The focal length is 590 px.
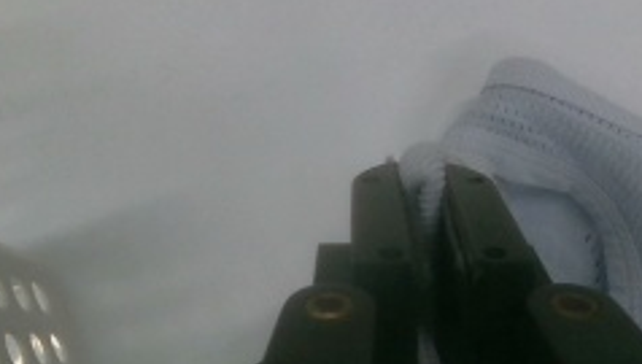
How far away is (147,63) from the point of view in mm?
209

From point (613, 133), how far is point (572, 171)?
1.8cm

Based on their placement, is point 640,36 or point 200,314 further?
point 640,36

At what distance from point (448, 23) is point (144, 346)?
0.16 metres

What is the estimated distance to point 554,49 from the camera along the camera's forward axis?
0.23 meters

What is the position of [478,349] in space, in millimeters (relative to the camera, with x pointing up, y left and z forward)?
(-23, -22, 79)

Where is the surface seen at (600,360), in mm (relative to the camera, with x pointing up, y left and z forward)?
(-19, -30, 61)

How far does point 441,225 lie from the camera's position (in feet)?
0.32

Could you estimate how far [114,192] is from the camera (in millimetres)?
198

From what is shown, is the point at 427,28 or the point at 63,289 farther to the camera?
the point at 427,28

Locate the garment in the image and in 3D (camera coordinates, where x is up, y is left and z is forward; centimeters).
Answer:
(600, 219), at (-1.3, -9.4, 19.2)

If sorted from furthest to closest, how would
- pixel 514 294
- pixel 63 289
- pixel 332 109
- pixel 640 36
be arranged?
pixel 640 36 > pixel 332 109 > pixel 63 289 > pixel 514 294

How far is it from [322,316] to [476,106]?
0.457ft

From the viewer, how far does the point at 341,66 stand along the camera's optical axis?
0.22 m

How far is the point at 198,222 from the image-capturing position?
0.652 feet

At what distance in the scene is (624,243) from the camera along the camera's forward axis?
18.9 centimetres

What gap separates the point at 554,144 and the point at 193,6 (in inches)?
5.36

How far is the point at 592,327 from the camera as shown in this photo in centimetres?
6.6
